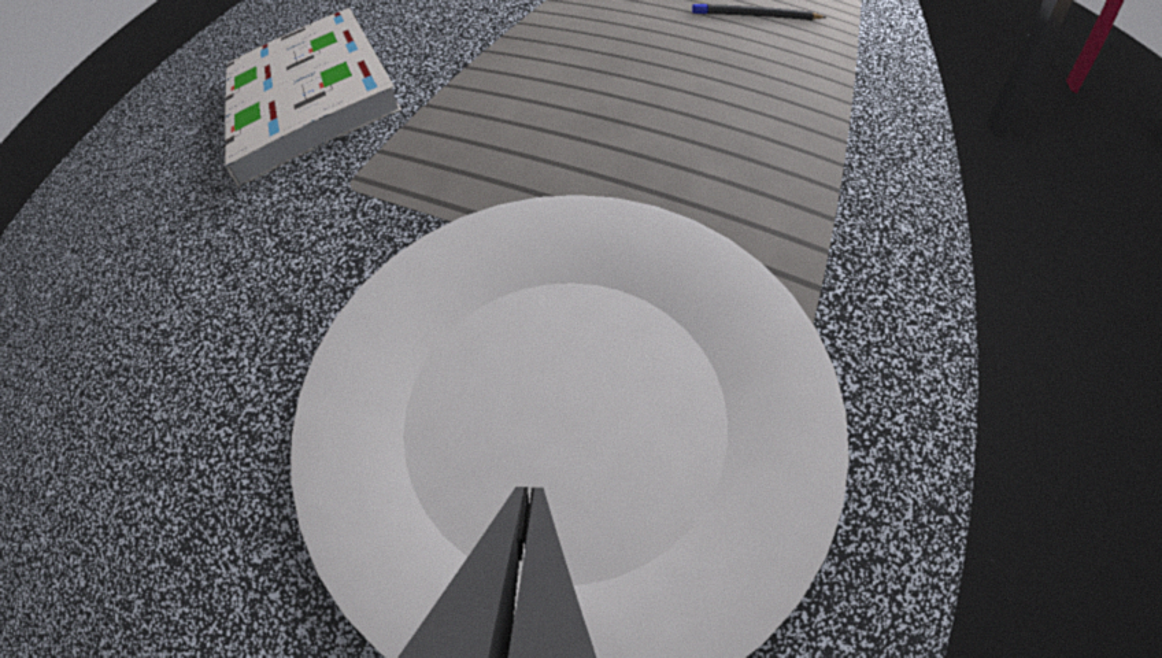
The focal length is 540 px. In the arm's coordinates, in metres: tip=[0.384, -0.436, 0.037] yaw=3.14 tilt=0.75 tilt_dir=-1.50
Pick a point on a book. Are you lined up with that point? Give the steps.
Book: at (302, 95)
Where the gripper would land if lowered vertically: (552, 538)
Gap right in the picture ≈ -0.212 m
Gap up in the picture ≈ 0.317 m
Picture right, in the arm's axes = (cos(yaw), sin(yaw)) = (cos(3.14), sin(3.14)) = (-1.000, 0.002)
Picture up, in the arm's axes = (-sin(yaw), cos(yaw)) = (-0.002, -1.000)
Move = gap right × picture right + gap up × picture up = -0.212 × (-1.000, 0.002) + 0.317 × (-0.002, -1.000) = (0.211, -0.317) m
Target = tip + move = (0.384, -0.436) + (0.211, -0.317) = (0.595, -0.753) m
Distance to move = √(0.211² + (-0.317)²) = 0.381 m
Lined up (within 0.02 m)? 0.381 ≥ 0.02, so no
